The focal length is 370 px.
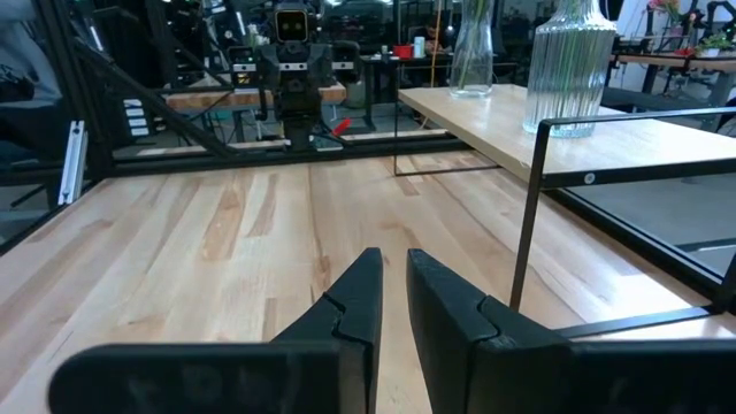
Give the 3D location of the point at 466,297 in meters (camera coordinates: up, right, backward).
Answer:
(-0.018, 0.020, -0.073)

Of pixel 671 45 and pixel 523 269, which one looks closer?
pixel 523 269

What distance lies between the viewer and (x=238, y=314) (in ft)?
1.132

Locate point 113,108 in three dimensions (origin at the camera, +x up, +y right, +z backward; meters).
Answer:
(0.180, -0.482, -0.707)

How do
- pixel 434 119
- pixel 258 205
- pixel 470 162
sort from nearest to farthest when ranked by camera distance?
pixel 434 119 < pixel 258 205 < pixel 470 162

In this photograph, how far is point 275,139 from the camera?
72.5 centimetres

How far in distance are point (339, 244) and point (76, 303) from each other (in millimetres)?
275

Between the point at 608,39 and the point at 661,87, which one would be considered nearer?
the point at 608,39

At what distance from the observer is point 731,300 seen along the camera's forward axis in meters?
0.322

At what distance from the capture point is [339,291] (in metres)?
0.077

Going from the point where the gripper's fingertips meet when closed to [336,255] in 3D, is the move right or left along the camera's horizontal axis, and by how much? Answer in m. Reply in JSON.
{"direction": "left", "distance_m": 0.044}

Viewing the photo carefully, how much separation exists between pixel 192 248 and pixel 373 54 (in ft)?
14.262

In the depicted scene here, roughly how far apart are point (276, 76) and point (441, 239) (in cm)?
32.2

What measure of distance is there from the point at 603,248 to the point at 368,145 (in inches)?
18.69

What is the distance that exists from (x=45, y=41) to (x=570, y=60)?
75.3cm

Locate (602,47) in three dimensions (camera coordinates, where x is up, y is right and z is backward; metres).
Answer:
(0.122, 0.185, -0.290)

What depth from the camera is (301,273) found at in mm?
403

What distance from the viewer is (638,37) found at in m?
3.349

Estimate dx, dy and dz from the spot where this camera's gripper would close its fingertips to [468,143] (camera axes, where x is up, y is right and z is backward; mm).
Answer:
(74, 84, -235)

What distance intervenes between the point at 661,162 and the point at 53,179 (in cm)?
89.8

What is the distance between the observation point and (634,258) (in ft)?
1.335

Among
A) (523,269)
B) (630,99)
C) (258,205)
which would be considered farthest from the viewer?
(630,99)

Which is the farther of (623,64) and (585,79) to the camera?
(623,64)

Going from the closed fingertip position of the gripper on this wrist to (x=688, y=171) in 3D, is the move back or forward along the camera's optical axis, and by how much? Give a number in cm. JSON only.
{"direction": "forward", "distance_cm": 14.5}

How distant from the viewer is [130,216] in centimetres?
54.4

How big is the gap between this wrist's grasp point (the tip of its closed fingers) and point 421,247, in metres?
0.340

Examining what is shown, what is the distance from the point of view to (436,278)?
0.272ft
